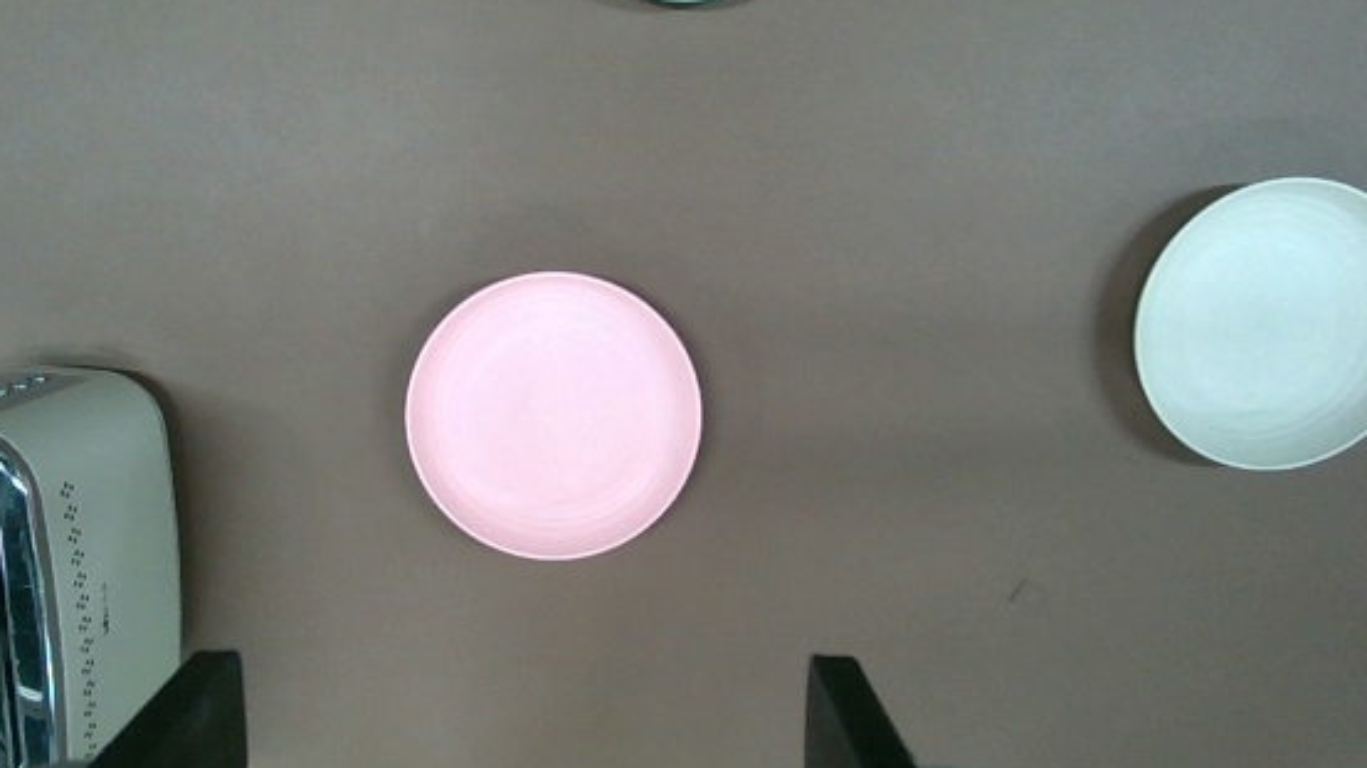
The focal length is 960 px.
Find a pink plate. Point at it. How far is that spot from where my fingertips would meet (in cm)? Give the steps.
Where the fingertips would meet: at (525, 713), depth ≈ 16.4 cm
Pink plate: at (553, 416), depth ≈ 66.3 cm
Ahead = object depth − fingertip depth = 66.3 − 16.4 = 49.9 cm
Right of the fingertips ≈ -1.1 cm
Down from the fingertips ≈ -1.8 cm
Total distance = √(ahead² + right² + down²) = √(49.9² + (-1.1)² + (-1.8)²) = 49.9 cm
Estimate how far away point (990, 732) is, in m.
0.70
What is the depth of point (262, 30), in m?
0.63
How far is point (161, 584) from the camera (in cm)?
64.1
